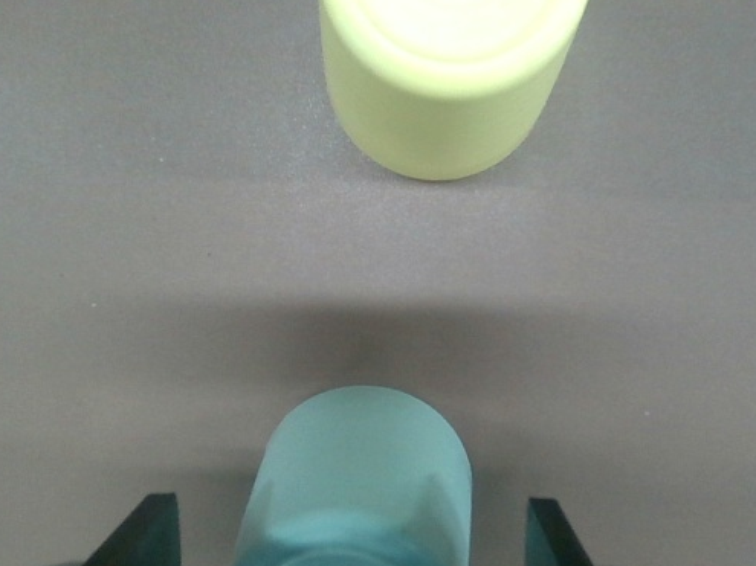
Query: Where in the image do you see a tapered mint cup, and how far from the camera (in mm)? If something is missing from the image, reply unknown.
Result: 352,531, 130 millimeters
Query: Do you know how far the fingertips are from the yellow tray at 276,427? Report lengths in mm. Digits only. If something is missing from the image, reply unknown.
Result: unknown
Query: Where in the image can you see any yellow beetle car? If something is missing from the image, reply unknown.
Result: unknown
